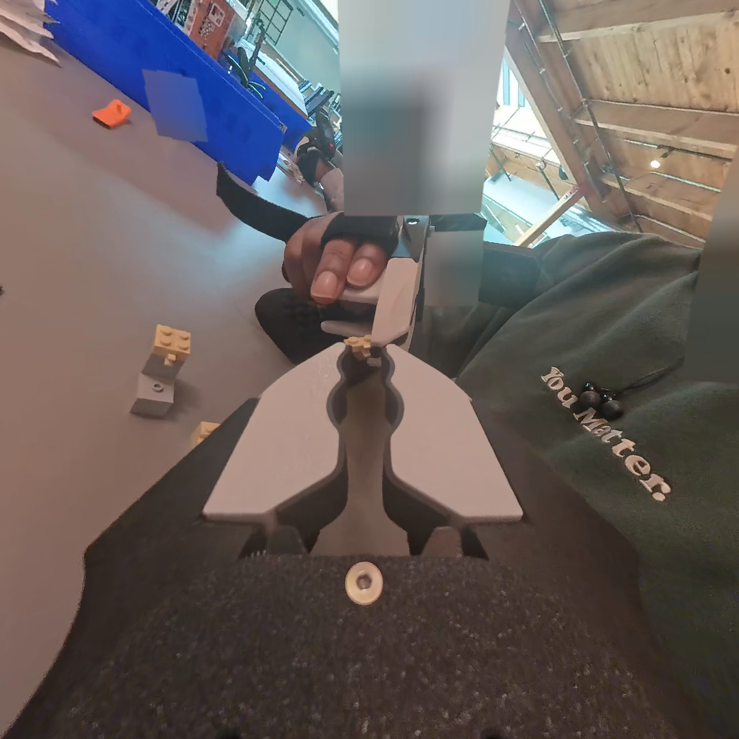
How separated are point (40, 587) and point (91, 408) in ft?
0.24

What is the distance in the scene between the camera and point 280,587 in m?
0.05

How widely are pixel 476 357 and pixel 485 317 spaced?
64 millimetres

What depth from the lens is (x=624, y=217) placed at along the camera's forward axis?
16.165 ft

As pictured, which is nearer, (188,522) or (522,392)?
(188,522)

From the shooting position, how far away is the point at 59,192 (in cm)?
22.6

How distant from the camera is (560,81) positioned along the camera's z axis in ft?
13.12

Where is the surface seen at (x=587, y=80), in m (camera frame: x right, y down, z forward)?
(2.785, -3.696, 3.967)

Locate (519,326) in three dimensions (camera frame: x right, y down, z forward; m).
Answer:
(0.171, -0.049, 0.354)

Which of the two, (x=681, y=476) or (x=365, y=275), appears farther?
(x=681, y=476)

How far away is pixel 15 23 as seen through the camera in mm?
324

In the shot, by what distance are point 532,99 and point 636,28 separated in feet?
4.54

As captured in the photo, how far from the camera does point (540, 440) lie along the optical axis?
0.856 feet

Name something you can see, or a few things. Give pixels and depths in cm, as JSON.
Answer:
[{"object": "grey table", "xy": [100, 248], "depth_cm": 21.8}]

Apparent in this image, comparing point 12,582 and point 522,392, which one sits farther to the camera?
point 522,392

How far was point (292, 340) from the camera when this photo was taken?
0.28m

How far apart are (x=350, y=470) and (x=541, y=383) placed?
0.19 meters

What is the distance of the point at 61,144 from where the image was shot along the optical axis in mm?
262
